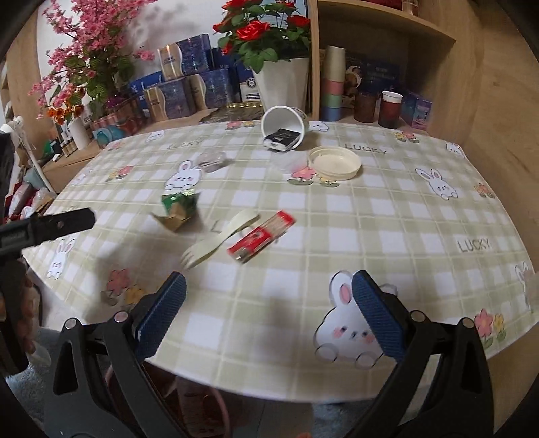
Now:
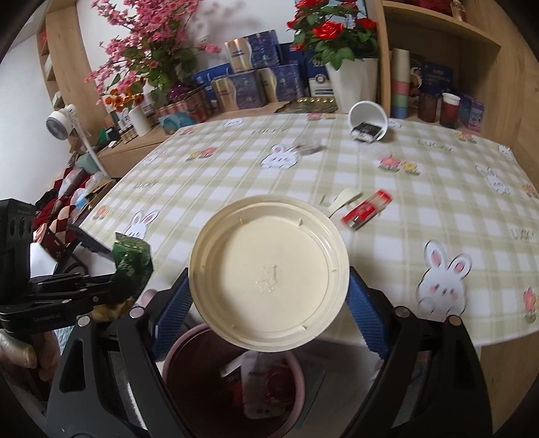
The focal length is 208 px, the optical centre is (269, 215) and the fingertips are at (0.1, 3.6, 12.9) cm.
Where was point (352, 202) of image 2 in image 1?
[246, 228]
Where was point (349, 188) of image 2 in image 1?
[246, 210]
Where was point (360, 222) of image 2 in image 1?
[249, 253]
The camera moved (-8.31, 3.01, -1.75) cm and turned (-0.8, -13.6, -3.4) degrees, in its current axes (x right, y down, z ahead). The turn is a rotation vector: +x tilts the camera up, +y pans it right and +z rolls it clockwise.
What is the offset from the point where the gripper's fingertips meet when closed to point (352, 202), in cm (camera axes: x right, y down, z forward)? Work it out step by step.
Same point in image 1: (246, 228)
Lens distortion: too large to triangulate
Depth ≈ 27.4 cm
Right of the camera ≈ 11.6 cm
Down from the camera ≈ -1.9 cm
From the fingertips = (right, down, depth) - fingertips = (11.6, -1.9, 27.4) - (0.1, 3.6, 12.9) = (11.5, -5.5, 14.5) cm
Between the fingers? no
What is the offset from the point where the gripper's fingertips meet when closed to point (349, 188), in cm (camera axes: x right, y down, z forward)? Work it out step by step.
Same point in image 1: (246, 210)
Lens distortion: too large to triangulate
Depth ≈ 28.4 cm
Right of the camera ≈ 11.6 cm
Down from the camera ≈ -4.0 cm
From the fingertips = (right, down, depth) - fingertips = (11.6, -4.0, 28.4) - (0.1, 3.6, 12.9) = (11.5, -7.6, 15.5) cm
Between the fingers? no
